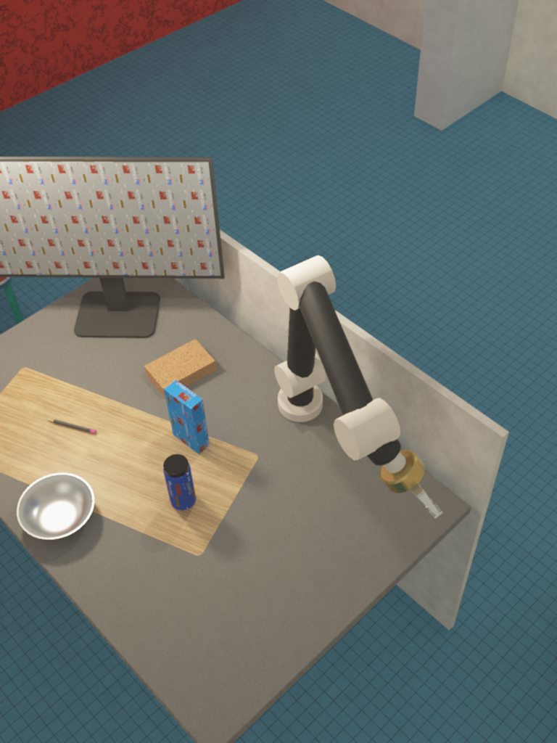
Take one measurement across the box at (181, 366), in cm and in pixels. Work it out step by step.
Actual size ≈ 16.2 cm
Edge pixels: (152, 382), (208, 353)
Size in pixels = √((208 - 152)² + (382 - 353)²) = 63 px
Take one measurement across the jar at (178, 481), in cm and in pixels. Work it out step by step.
Actual size ≈ 5.9 cm
Edge pixels: (166, 484), (192, 479)
Size in pixels = √((192 - 166)² + (484 - 479)²) = 26 px
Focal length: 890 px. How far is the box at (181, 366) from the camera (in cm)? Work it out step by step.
Distance = focal length × actual size / size in pixels = 890 × 16.2 / 63 = 228.9 cm
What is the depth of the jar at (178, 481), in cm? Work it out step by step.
Distance = focal length × actual size / size in pixels = 890 × 5.9 / 26 = 202.0 cm
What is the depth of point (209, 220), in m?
2.173
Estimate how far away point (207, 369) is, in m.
2.288
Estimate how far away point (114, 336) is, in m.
2.391
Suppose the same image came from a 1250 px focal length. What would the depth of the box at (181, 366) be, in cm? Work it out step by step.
Distance = focal length × actual size / size in pixels = 1250 × 16.2 / 63 = 321.4 cm
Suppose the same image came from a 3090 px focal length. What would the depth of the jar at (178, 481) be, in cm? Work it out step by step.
Distance = focal length × actual size / size in pixels = 3090 × 5.9 / 26 = 701.2 cm
